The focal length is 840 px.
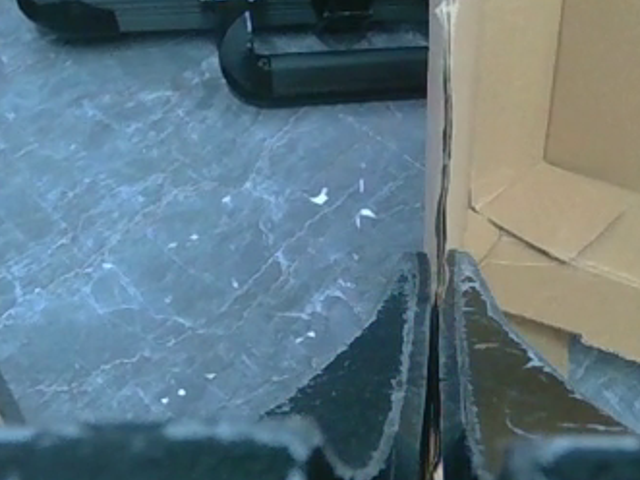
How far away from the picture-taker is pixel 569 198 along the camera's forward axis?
1.366ft

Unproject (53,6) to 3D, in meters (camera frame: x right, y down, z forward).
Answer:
(-0.133, -0.119, 0.438)

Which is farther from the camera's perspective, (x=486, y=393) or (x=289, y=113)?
(x=289, y=113)

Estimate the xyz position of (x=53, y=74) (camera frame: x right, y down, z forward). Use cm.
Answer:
(-13.9, -8.9, 46.2)

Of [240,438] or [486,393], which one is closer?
[240,438]

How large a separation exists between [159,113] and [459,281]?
0.352m

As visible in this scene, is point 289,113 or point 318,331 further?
point 289,113

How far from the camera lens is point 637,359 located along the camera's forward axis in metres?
0.358

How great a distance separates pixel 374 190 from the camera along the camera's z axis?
433 millimetres

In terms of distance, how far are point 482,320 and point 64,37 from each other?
42.0cm

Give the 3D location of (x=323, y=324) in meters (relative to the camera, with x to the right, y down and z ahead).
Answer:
(0.003, 0.038, 0.392)

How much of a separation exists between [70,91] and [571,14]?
261 millimetres

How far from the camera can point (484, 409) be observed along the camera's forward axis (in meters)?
0.080

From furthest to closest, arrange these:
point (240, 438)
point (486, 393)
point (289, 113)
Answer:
point (289, 113)
point (486, 393)
point (240, 438)

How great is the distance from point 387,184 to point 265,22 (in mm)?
115

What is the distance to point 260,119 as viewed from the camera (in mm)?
454

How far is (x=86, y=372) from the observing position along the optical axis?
1.234 ft

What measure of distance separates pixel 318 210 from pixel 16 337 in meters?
0.145

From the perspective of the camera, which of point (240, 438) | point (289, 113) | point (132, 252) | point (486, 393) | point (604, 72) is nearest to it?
point (240, 438)

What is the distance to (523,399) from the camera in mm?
82

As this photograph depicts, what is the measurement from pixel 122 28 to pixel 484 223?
8.58 inches

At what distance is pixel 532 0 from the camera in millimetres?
356

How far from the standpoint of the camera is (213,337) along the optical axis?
0.387m
